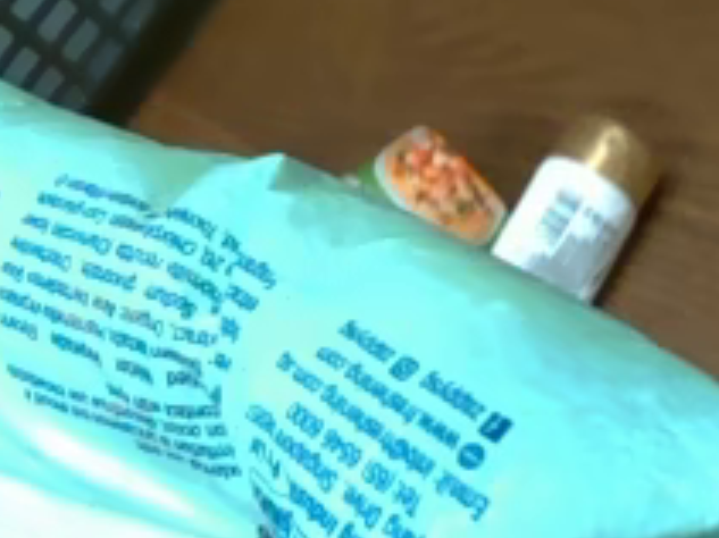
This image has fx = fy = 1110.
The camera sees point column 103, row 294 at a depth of 4.2 in.
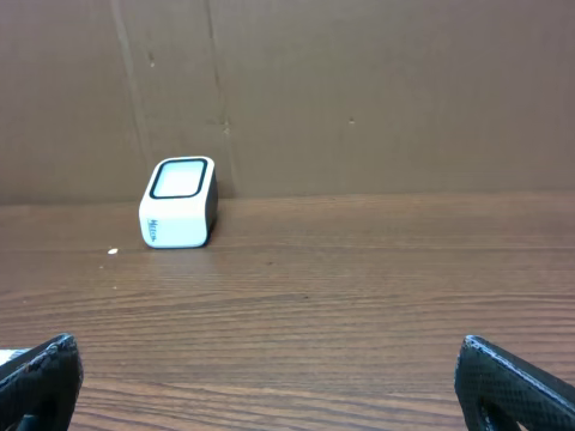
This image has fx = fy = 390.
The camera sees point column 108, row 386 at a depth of 12.4 in.
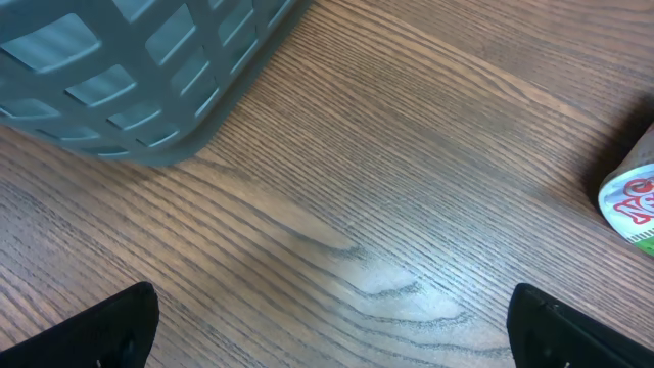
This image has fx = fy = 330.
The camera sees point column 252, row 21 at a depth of 6.5 in.
